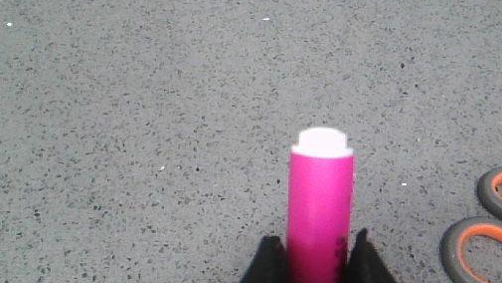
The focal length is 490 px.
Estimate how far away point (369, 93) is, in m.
0.308
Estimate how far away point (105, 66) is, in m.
0.319
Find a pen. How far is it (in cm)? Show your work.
Location: (321, 161)
Edge pixels: (287, 260), (345, 263)
Apparent span = sqrt((345 - 287)^2 + (263 - 260)^2) = 58 px
Actual span ≈ 1.2 cm
Distance from the camera = focal length * actual span / apparent span = 490 * 1.2 / 58 = 10.1 cm
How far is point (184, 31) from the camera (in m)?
0.339
